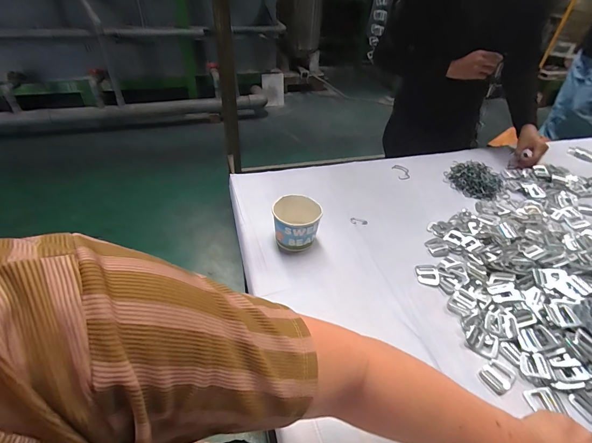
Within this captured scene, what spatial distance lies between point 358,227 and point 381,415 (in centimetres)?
44.5

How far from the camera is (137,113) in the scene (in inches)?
99.01

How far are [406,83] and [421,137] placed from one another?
228 mm

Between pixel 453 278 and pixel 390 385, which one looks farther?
pixel 453 278

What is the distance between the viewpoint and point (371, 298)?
0.543m

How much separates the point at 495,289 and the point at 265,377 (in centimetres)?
49.0

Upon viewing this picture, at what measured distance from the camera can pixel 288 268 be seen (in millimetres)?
584

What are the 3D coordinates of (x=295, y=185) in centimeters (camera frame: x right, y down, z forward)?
(-0.1, -8.8, 78.0)

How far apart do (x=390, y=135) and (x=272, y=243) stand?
84.6 centimetres

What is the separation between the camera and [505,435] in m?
0.288

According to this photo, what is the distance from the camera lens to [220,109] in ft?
8.892

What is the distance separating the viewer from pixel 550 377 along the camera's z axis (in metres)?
0.438

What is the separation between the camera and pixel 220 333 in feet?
0.596

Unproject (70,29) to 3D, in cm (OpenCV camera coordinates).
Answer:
(-146.8, -125.4, 206.7)

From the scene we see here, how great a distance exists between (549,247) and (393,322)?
13.19 inches

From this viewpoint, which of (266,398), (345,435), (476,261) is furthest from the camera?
(476,261)

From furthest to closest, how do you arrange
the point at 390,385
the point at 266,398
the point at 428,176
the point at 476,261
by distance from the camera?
the point at 428,176 > the point at 476,261 > the point at 390,385 > the point at 266,398

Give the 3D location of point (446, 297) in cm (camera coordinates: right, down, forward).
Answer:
(25.8, 13.0, 54.4)

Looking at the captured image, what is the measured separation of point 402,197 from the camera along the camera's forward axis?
0.778 m

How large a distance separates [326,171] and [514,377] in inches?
22.49

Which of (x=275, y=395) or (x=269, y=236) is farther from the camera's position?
(x=269, y=236)

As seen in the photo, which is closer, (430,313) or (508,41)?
(430,313)

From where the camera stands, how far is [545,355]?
17.93 inches
